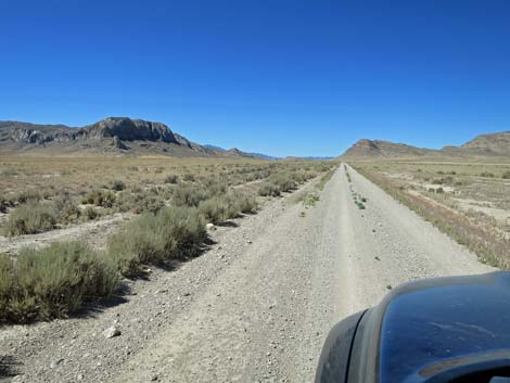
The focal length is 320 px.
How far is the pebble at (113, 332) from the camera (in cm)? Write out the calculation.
Opposite edges: (103, 335), (120, 329)
Actual span ≈ 22.7 cm
Span in the image = √((120 - 103)² + (335 - 329)²) = 18 px
Distance from the camera = focal length · actual span / span in the image = 320 · 22.7 / 18 = 403.6 cm
